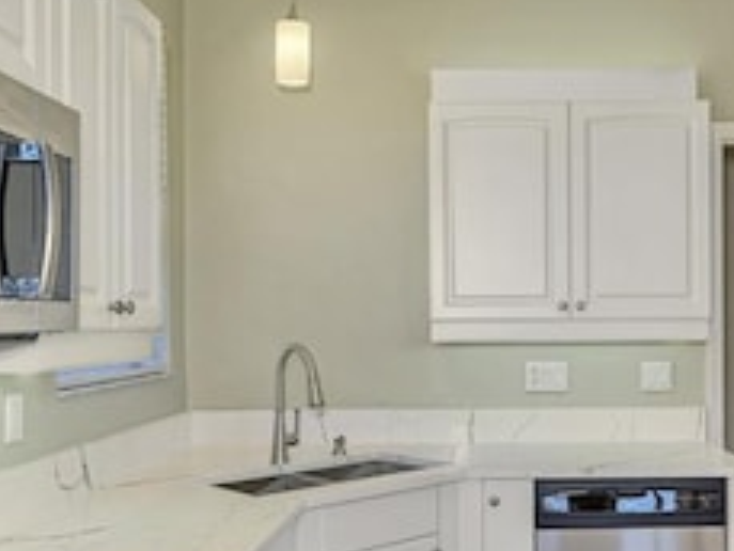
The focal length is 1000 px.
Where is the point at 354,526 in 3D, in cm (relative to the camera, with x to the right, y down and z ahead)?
(-3, 70, 277)

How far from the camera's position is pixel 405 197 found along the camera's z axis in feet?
12.4

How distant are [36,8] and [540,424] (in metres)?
2.38

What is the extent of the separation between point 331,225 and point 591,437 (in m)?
1.26

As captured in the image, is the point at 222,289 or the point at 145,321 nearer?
the point at 145,321

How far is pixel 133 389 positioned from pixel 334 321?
33.9 inches

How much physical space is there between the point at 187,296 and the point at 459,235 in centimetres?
109

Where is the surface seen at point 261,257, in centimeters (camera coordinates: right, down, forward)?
(-39, -6, 383)

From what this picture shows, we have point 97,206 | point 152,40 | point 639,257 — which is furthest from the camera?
point 639,257

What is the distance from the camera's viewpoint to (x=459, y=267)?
3.45 meters

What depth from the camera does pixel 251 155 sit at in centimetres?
383

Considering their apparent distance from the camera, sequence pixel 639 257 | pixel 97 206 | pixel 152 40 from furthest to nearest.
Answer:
pixel 639 257 > pixel 152 40 > pixel 97 206

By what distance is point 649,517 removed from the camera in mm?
3042

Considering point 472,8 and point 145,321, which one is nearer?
point 145,321

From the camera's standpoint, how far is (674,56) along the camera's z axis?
12.2 feet

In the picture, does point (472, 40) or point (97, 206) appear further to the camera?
point (472, 40)

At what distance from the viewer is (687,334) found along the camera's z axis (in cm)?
341

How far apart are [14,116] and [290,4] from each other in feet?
7.37

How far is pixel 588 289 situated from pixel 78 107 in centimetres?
188

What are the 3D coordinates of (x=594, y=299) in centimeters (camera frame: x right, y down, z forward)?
(80, 9, 340)

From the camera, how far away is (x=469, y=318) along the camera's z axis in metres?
3.46

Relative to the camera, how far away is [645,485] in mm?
3048

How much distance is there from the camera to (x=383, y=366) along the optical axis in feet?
12.3
